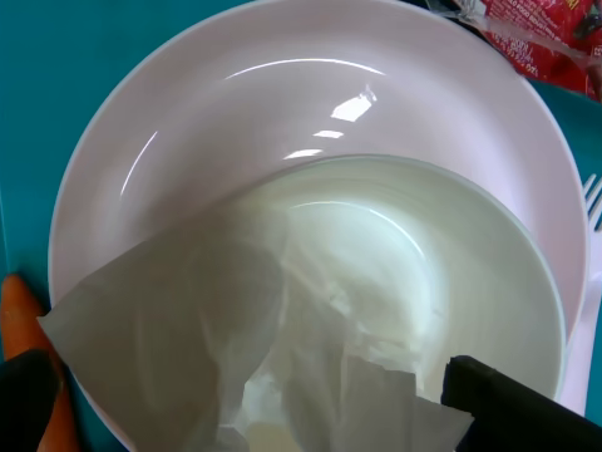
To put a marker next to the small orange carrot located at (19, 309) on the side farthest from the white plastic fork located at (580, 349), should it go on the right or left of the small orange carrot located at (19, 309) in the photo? Left.
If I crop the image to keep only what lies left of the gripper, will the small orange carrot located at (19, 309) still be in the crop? Yes.
